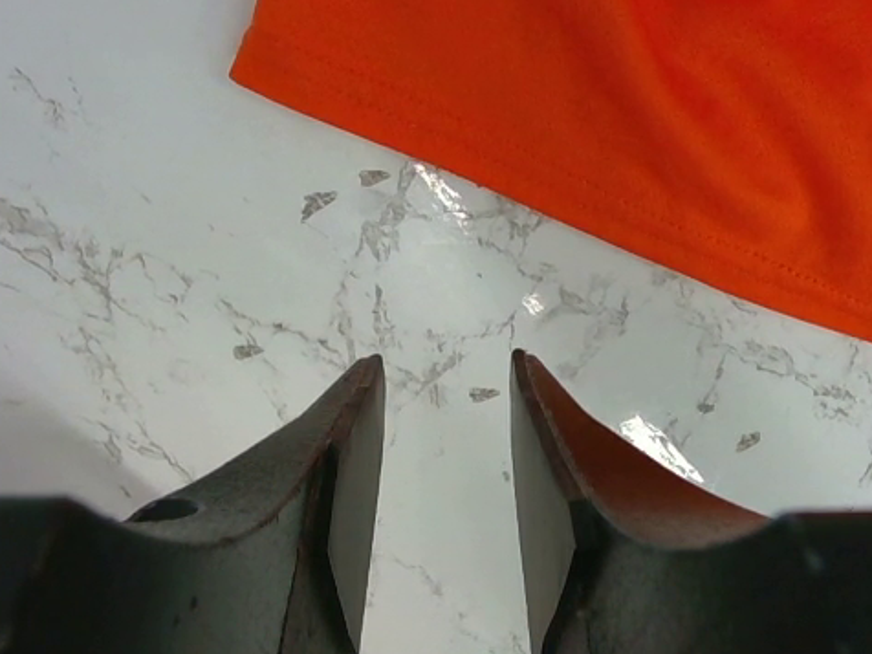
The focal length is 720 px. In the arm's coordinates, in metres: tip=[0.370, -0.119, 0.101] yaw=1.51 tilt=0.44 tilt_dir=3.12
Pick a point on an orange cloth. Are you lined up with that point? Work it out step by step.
Orange cloth: pixel (737, 57)
Going straight down, the gripper lands at: (452, 221)
Gap right in the image ≈ 0.079 m
Gap up in the image ≈ 0.052 m
Image right, in the arm's axes = (cos(yaw), sin(yaw)) = (cos(1.51), sin(1.51)) = (0.061, 0.998)
Image up, in the arm's axes = (-sin(yaw), cos(yaw)) = (-0.998, 0.061)
Move = gap right × image right + gap up × image up = 0.079 × (0.061, 0.998) + 0.052 × (-0.998, 0.061) = (-0.047, 0.082) m
New position = tip + move = (0.370, -0.119) + (-0.047, 0.082) = (0.323, -0.037) m
Length of the move = √((-0.047)² + 0.082²) = 0.095 m
Lined up (within 0.02 m)? 0.095 ≥ 0.02, so no
